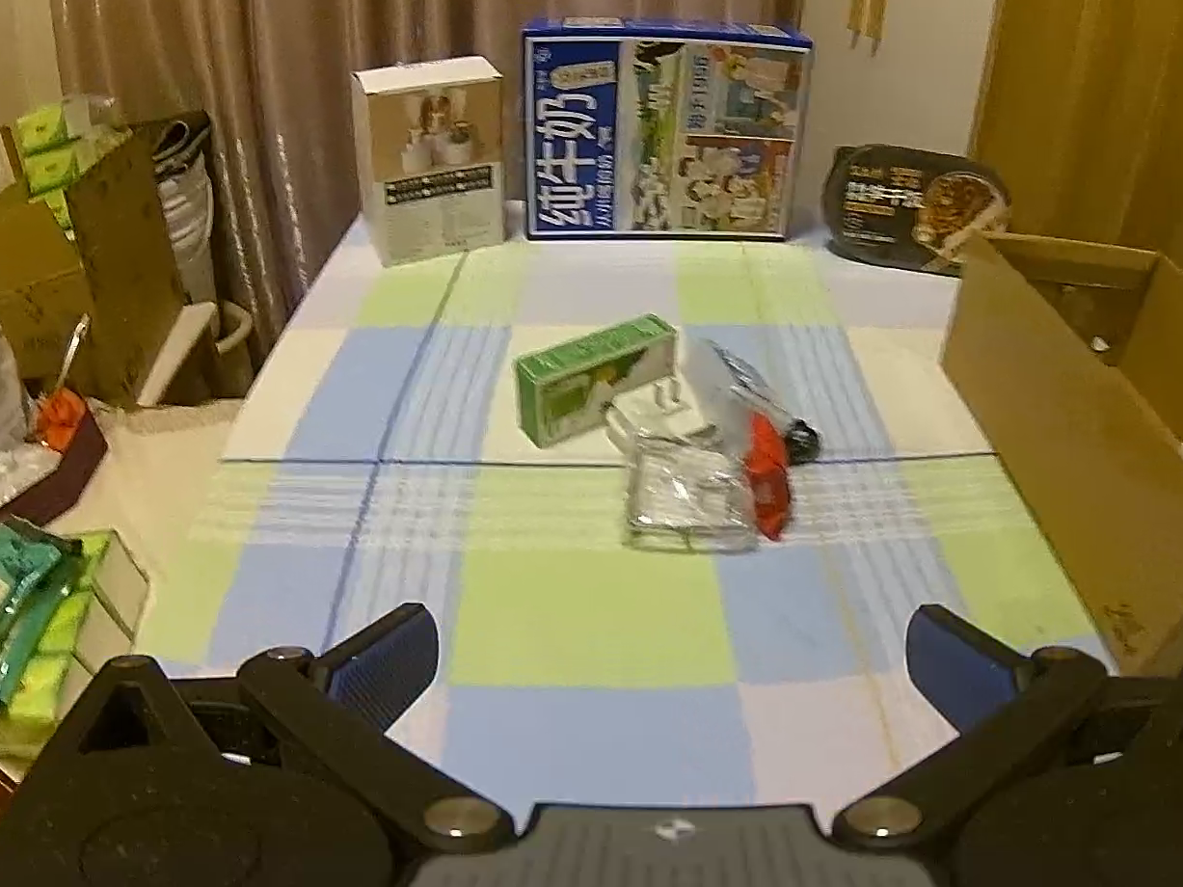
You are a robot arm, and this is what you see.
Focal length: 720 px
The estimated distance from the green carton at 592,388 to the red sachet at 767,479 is 14.0 centimeters.
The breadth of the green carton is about 5.3 centimeters.
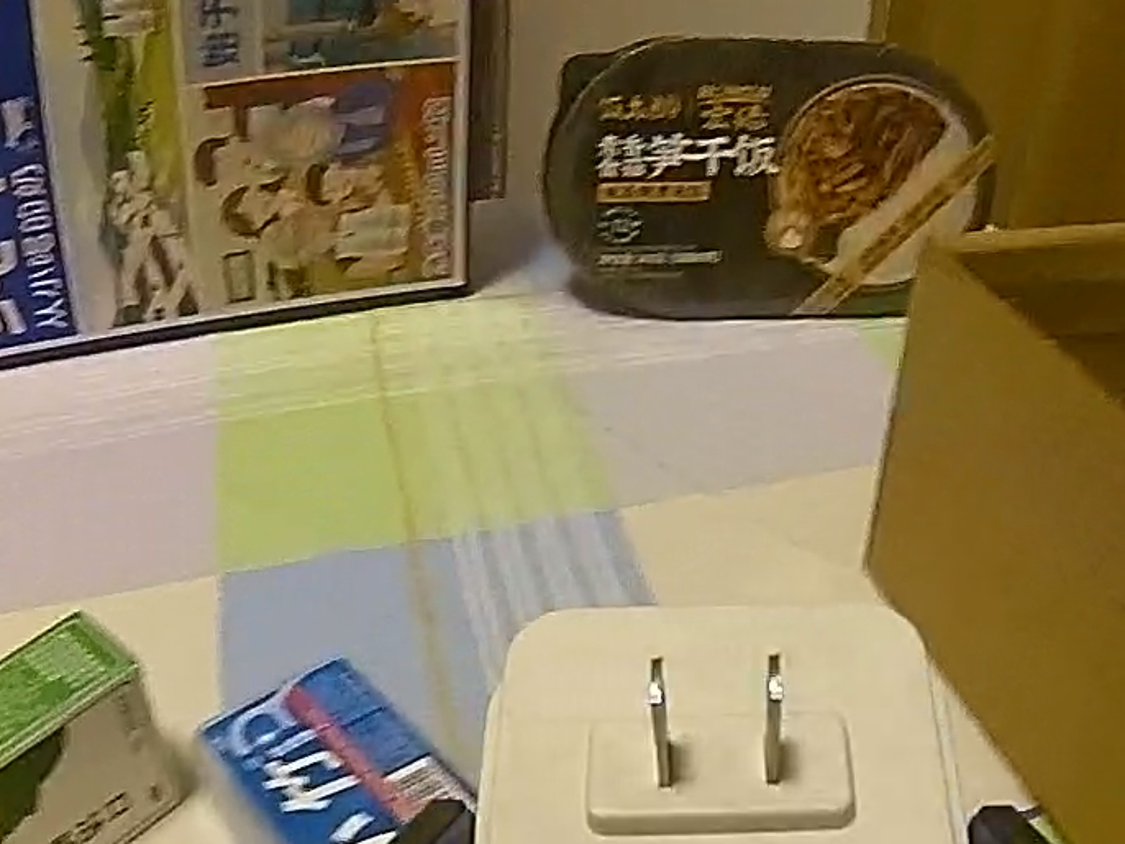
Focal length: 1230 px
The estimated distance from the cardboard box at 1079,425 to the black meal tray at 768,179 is 28.6 centimeters.
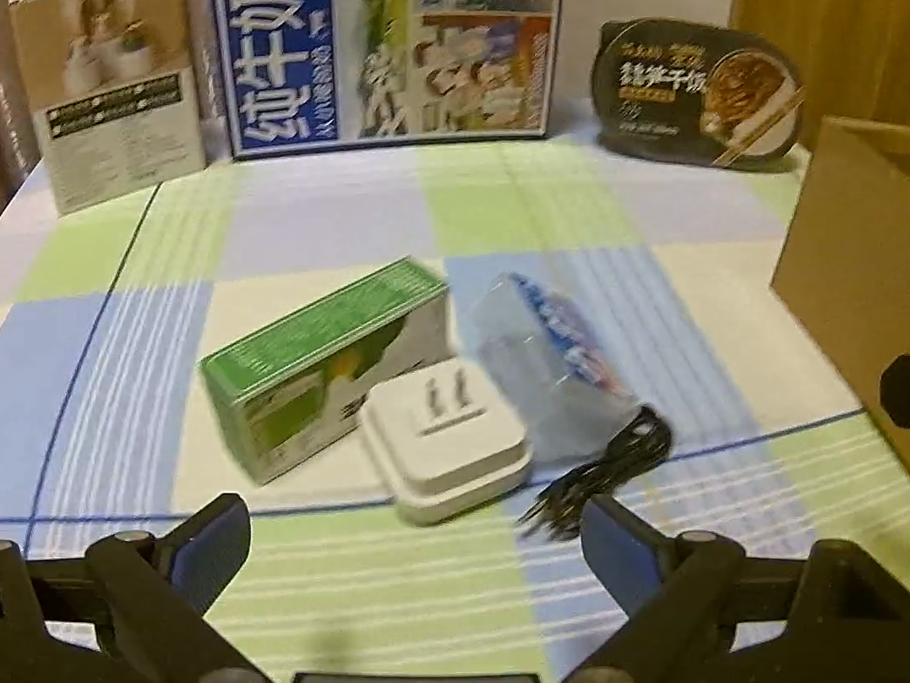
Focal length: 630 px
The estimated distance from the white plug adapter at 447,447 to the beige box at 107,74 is 37.2 centimeters.
